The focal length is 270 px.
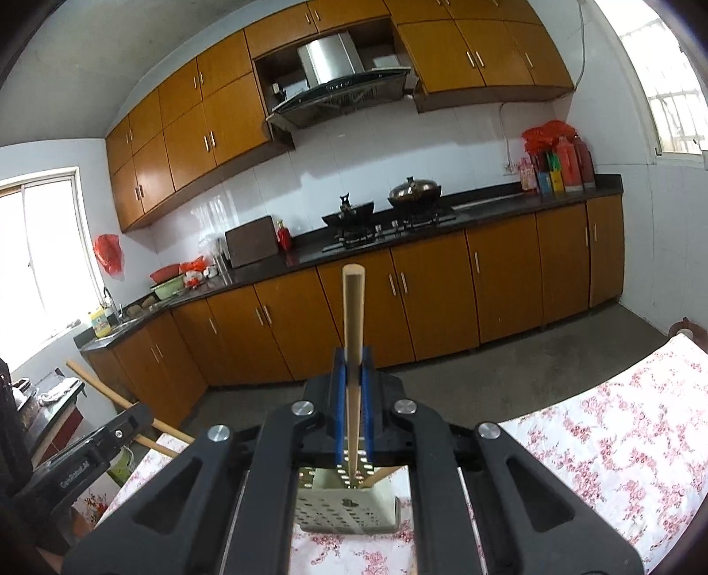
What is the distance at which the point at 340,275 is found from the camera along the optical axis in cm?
136.6

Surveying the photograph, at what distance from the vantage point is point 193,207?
193.9cm

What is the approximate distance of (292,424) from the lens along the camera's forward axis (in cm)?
7.0

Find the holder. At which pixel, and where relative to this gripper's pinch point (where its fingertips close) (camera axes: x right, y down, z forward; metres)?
(349,508), offset (-0.005, 0.175, 0.070)

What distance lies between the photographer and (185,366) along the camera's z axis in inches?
63.13

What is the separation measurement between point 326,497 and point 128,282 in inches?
96.42

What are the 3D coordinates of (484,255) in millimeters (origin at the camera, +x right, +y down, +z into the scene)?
(653, -163, 1236)

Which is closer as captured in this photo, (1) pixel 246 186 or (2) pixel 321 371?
(2) pixel 321 371

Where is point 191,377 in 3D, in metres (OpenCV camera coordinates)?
(-1.159, 0.642, 1.634)

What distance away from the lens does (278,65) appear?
1.330m

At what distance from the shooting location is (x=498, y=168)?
156.1cm

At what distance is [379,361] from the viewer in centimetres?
151.6

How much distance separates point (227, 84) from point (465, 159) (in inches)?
65.30

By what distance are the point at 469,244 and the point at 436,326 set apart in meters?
0.466

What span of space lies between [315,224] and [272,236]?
0.327m

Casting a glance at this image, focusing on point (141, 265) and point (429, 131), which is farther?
point (141, 265)

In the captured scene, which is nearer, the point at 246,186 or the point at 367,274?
the point at 367,274

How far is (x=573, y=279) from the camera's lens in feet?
3.900
